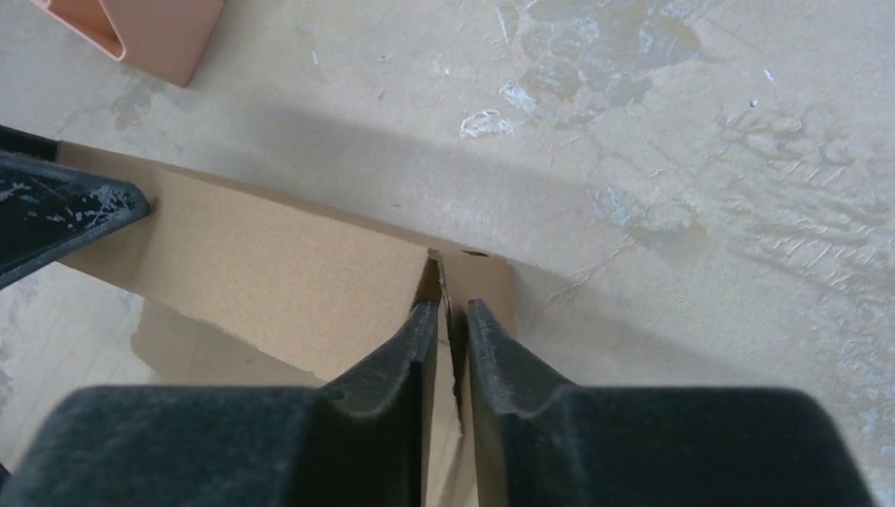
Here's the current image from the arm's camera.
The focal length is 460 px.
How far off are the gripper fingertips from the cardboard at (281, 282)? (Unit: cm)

5.9 centimeters.

